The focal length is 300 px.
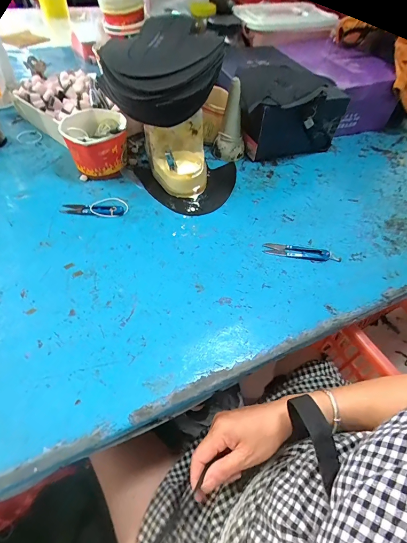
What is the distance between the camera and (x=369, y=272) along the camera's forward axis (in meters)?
0.485

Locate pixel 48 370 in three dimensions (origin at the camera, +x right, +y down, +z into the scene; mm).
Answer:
(-182, 116, 354)

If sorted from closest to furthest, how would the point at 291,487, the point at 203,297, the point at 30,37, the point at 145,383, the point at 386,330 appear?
1. the point at 291,487
2. the point at 145,383
3. the point at 203,297
4. the point at 386,330
5. the point at 30,37

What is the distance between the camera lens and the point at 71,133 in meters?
0.552

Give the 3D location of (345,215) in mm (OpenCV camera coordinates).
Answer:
(269, -107, 570)

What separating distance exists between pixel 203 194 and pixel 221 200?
36mm

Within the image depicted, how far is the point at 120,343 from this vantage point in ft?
1.244

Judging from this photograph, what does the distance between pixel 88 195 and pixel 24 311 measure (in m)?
0.246

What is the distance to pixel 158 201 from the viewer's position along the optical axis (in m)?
0.552

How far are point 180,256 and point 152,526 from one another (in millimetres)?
361

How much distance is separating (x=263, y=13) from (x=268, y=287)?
4.378ft

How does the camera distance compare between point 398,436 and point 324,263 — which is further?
point 324,263

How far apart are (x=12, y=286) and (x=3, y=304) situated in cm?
2.9

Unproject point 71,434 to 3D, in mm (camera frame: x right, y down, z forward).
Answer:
(-138, 170, 314)

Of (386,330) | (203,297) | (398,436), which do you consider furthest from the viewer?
(386,330)

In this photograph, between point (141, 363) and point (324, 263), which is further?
point (324, 263)

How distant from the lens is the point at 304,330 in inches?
16.08

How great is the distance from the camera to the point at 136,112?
1.592ft

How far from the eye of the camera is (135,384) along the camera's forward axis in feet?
1.148

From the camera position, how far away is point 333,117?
0.685 metres

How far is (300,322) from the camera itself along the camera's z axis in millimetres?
415

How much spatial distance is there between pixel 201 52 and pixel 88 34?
665mm

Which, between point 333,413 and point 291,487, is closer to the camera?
point 291,487
